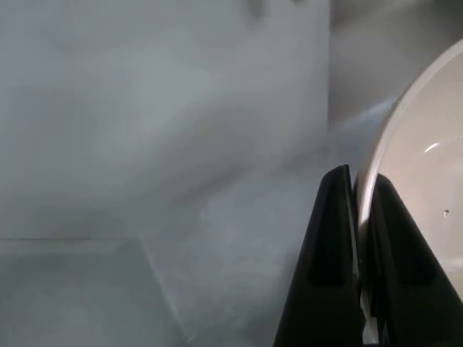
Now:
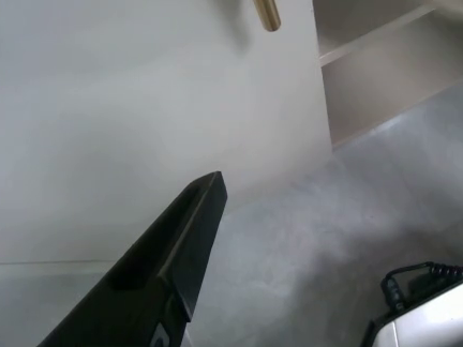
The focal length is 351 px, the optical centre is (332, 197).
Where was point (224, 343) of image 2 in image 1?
[213, 322]
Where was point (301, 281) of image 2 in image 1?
[291, 262]
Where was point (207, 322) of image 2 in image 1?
[196, 302]
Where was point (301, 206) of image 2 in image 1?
[292, 187]
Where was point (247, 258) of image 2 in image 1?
[237, 239]
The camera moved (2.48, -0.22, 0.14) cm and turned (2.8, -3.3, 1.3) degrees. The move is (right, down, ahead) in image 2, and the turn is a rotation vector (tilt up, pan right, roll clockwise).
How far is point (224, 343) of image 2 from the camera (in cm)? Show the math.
In image 1: (213, 322)
Lens distortion: small
With the camera's turn undone = (213, 322) rotated by (-2.8, 3.3, -1.3) degrees = (236, 342)
Parallax in x = 236 - 224 = 12 px
Pixels from centre = 236 - 332 = -96 px
Depth = (focal length × move right - pixels from centre × move ahead) / parallax = (351 × 2.48 - (-96) × 0.14) / 12 = (870.48 - (-13.44)) / 12 = 883.92 / 12 = 73.7 cm
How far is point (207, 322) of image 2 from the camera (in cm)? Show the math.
In image 1: (196, 302)
Lens distortion: small
With the camera's turn undone = (196, 302) rotated by (-2.8, 3.3, -1.3) degrees = (219, 321)
Parallax in x = 219 - 207 = 12 px
Pixels from centre = 219 - 332 = -113 px
Depth = (focal length × move right - pixels from centre × move ahead) / parallax = (351 × 2.48 - (-113) × 0.14) / 12 = (870.48 - (-15.82)) / 12 = 886.3 / 12 = 73.9 cm
